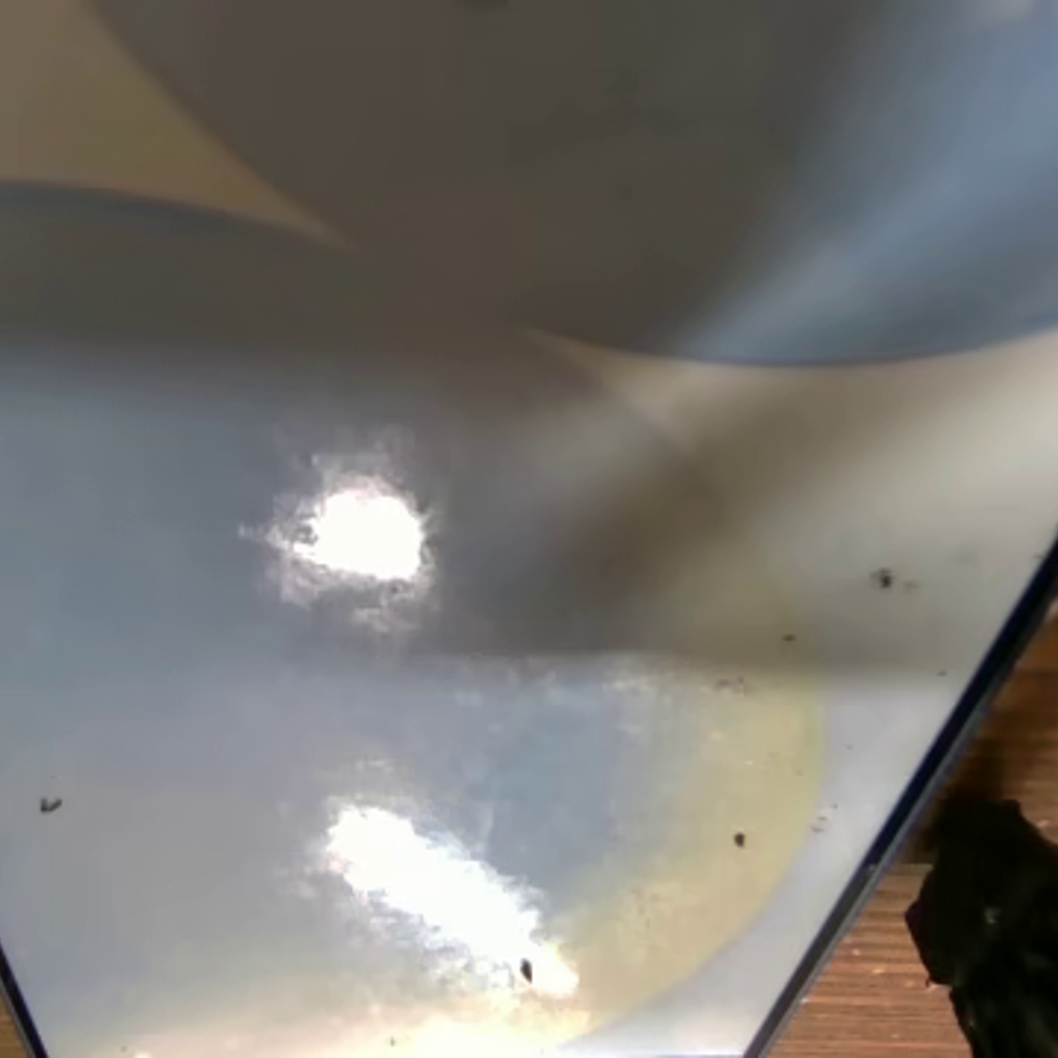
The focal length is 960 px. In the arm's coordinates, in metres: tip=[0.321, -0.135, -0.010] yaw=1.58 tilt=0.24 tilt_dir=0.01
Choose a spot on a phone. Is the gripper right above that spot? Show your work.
Phone: at (456, 401)
Going straight down, the gripper lands at: (407, 870)
Gap right in the image: about 0.003 m
Gap up in the image: about 0.056 m
Image right, in the arm's axes = (cos(yaw), sin(yaw)) = (cos(1.58), sin(1.58)) = (-0.009, 1.000)
Image up, in the arm's axes = (-sin(yaw), cos(yaw)) = (-1.000, -0.009)
Move = gap right * image right + gap up * image up = 0.003 * (-0.009, 1.000) + 0.056 * (-1.000, -0.009) = (-0.056, 0.002) m
New position = tip + move = (0.321, -0.135) + (-0.056, 0.002) = (0.265, -0.133) m
Distance to move = sqrt((-0.056)^2 + 0.002^2) = 0.056 m
Lined up (within 0.02 m)? 0.056 >= 0.02, so no
